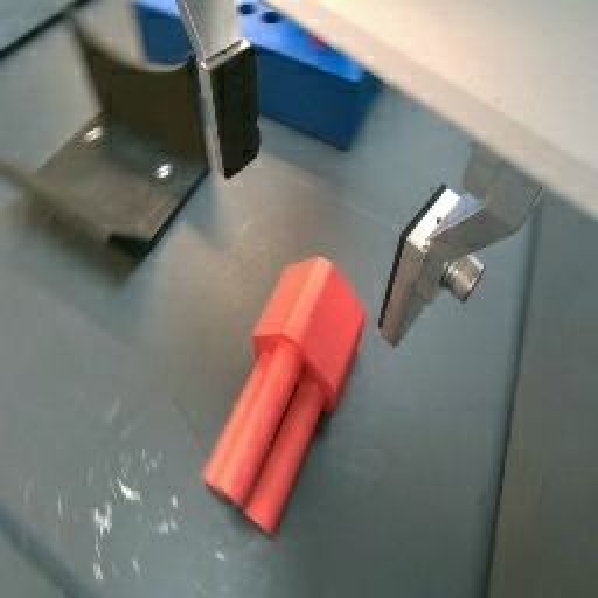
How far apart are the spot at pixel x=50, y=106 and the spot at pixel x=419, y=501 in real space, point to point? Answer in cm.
~40.1 cm

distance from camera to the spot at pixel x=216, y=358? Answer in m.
Roughly 0.229 m from the viewpoint.

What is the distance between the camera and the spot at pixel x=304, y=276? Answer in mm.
The spot at pixel x=304, y=276 sits about 197 mm away.

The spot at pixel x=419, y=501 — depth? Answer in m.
It's 0.192 m away.

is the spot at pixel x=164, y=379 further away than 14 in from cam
No

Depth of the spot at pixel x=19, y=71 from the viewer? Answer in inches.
Looks like 14.6 in.

